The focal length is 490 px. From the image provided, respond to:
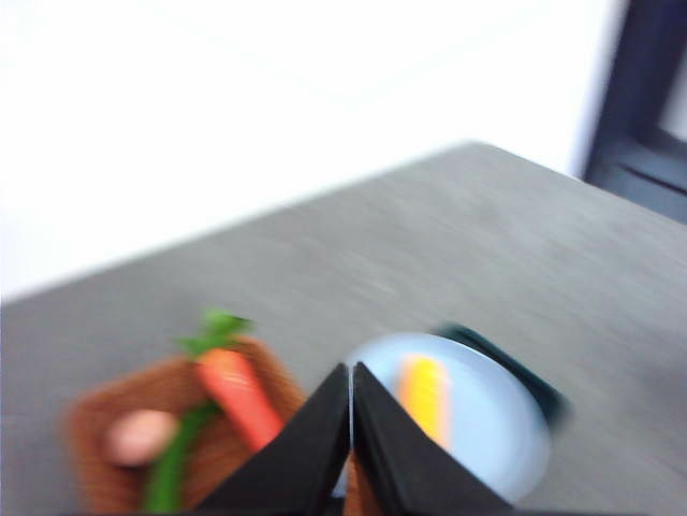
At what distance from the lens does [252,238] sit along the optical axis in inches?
31.56

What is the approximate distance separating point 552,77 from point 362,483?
1318 mm

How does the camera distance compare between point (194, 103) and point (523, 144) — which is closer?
point (194, 103)

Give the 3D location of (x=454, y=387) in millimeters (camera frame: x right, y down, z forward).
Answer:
(119, 149, 563)

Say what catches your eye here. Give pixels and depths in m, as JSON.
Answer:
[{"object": "corn", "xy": [426, 397], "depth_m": 0.502}, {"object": "basket", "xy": [91, 431], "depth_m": 0.450}, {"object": "plate", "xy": [499, 431], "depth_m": 0.517}]

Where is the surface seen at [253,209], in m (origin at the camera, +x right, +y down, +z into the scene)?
(-0.171, -0.086, 0.850)

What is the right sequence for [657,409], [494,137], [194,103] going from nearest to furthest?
[657,409] < [194,103] < [494,137]

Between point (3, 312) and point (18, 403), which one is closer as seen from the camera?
point (18, 403)

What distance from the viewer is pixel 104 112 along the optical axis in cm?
61.9

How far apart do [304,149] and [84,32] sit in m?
0.376

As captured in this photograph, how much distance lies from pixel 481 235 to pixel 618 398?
0.349 meters

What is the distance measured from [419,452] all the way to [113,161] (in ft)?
2.231

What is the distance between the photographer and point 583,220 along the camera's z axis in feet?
2.945

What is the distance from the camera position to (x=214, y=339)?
1.635 feet

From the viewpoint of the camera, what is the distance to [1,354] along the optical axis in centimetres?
57.7

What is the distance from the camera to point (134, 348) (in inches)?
23.40

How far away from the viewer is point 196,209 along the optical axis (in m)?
0.775

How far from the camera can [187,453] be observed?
1.551 ft
